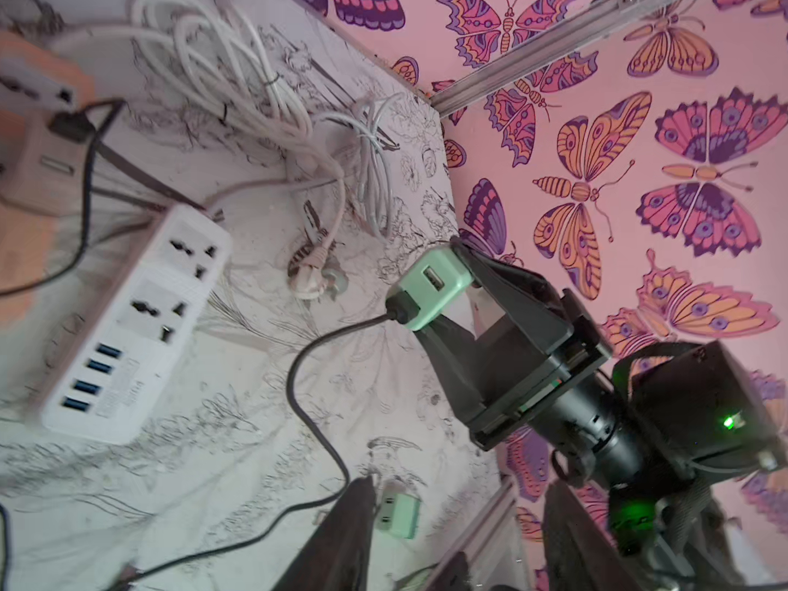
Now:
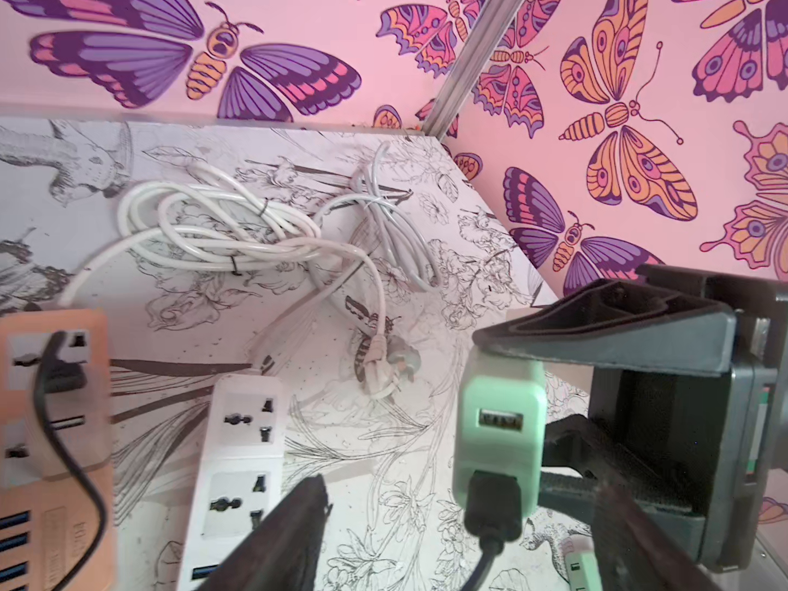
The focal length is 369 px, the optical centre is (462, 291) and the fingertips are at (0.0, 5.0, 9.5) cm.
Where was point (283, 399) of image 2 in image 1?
[225, 253]
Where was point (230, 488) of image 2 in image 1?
[153, 297]
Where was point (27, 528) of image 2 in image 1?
out of view
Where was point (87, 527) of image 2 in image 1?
[21, 261]
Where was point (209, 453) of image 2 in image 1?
[147, 260]
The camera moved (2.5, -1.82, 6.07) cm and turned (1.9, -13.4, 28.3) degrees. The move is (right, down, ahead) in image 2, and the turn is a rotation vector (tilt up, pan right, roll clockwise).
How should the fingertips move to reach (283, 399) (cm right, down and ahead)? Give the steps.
In image 1: (225, 253)
Lens distortion: small
Without the rotation = (225, 253) rotated by (-1.9, 13.4, -28.3) degrees = (341, 353)
Parallax in x = 341 - 283 = 58 px
Pixels from centre = 341 - 462 = -121 px
Depth = (focal length * move right - pixels from centre * move ahead) / parallax = (369 * 2.5 - (-121) * 6.07) / 58 = (922.5 - (-734.47)) / 58 = 1656.97 / 58 = 28.6 cm
Right of the camera ≈ -13.8 cm
Down from the camera ≈ 7.8 cm
From the fingertips = (right, down, depth) - fingertips = (-13.8, 7.8, 28.6) - (0.0, 5.0, 9.5) = (-13.8, 2.8, 19.1) cm
Would closing now pinch that exact spot? no
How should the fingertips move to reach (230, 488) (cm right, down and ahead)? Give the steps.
In image 1: (153, 297)
Lens distortion: small
Without the rotation = (153, 297) rotated by (-1.9, 13.4, -28.3) degrees = (309, 415)
Parallax in x = 309 - 230 = 79 px
Pixels from centre = 309 - 462 = -153 px
Depth = (focal length * move right - pixels from centre * move ahead) / parallax = (369 * 2.5 - (-153) * 6.07) / 79 = (922.5 - (-928.71)) / 79 = 1851.21 / 79 = 23.4 cm
Right of the camera ≈ -14.7 cm
Down from the camera ≈ 11.7 cm
From the fingertips = (right, down, depth) - fingertips = (-14.7, 11.7, 23.4) - (0.0, 5.0, 9.5) = (-14.7, 6.7, 13.9) cm
Would closing now pinch that exact spot? no
